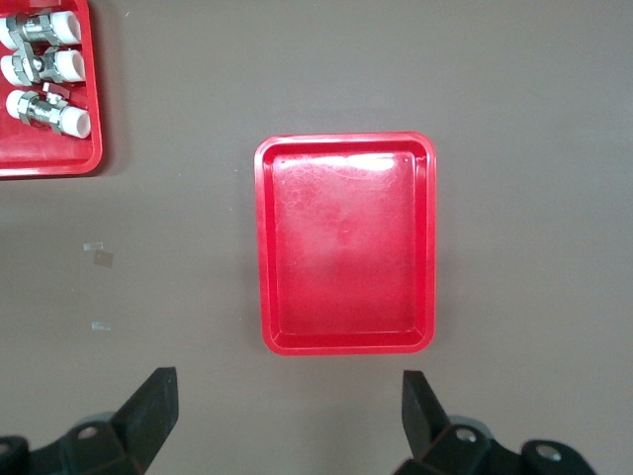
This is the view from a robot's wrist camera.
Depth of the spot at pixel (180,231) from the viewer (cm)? Somewhere near 60.1 centimeters.
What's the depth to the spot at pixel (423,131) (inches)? About 22.6 inches from the camera.
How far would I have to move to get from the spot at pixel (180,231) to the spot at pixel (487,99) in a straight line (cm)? That's roughly 50.9 centimeters.
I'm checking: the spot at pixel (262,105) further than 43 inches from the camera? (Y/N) N.
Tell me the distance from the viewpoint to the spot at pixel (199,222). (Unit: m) It's 0.598 meters away.
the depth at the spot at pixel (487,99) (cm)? Somewhere near 56.8 centimeters.
